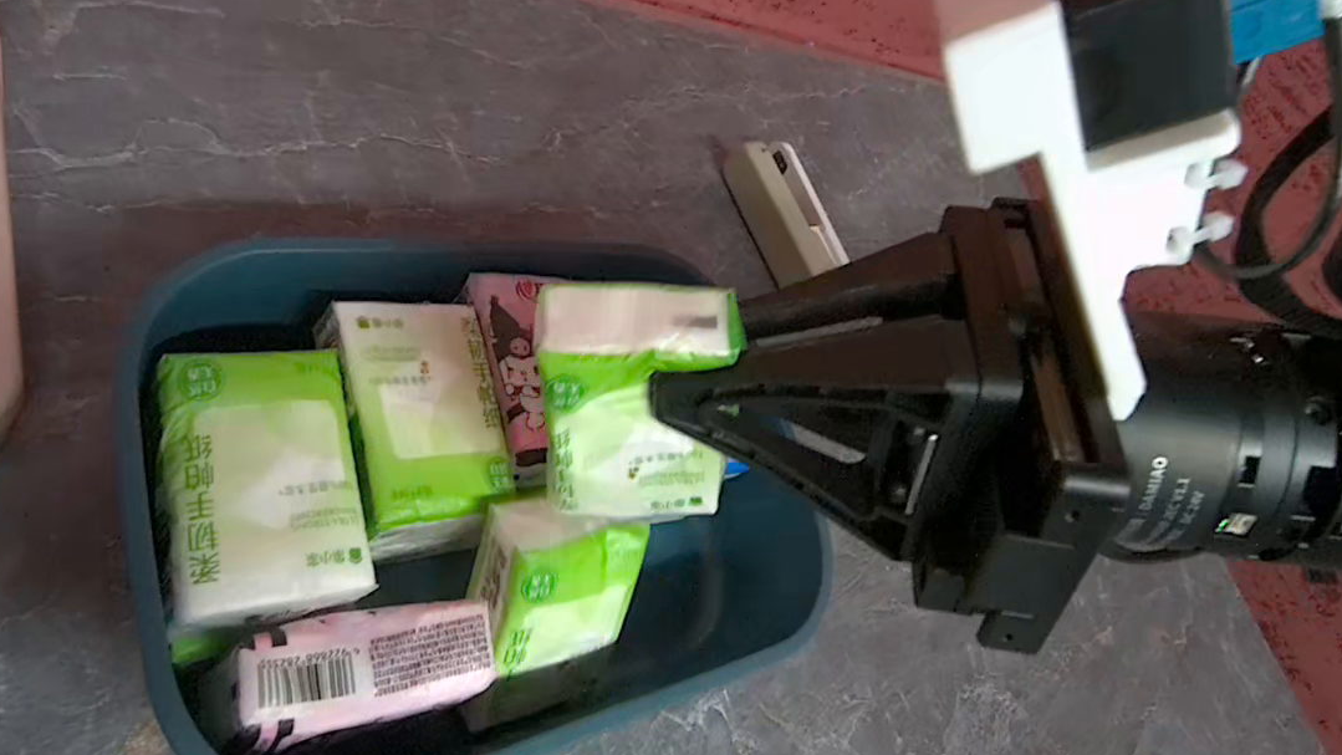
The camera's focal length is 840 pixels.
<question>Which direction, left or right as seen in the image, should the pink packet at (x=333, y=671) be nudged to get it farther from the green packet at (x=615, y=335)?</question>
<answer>left</answer>
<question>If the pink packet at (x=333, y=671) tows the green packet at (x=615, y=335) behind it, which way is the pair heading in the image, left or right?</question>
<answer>left</answer>
